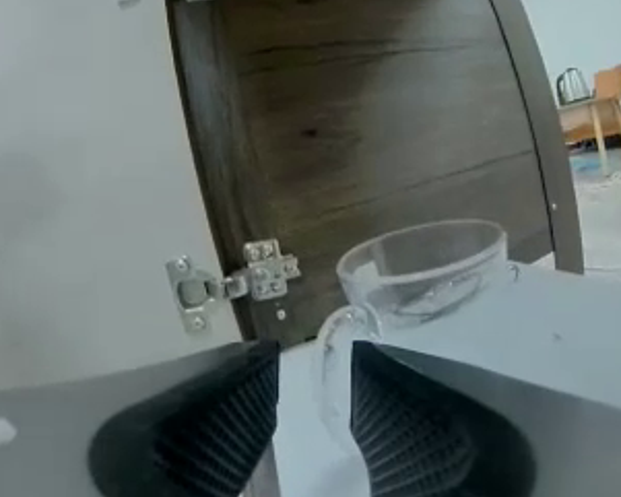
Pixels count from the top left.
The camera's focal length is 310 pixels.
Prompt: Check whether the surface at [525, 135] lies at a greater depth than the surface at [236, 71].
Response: yes

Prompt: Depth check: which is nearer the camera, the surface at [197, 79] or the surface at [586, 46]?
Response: For the surface at [197, 79] versus the surface at [586, 46], closer to the camera is the surface at [197, 79].

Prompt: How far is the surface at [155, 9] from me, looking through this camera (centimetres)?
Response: The surface at [155, 9] has a depth from the camera of 21 centimetres.

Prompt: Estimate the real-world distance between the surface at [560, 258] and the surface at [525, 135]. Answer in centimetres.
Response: Measured point to point, the surface at [560, 258] and the surface at [525, 135] are 18 centimetres apart.

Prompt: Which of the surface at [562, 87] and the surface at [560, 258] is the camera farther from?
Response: Of the pair the surface at [562, 87] and the surface at [560, 258], the one farther out is the surface at [562, 87].

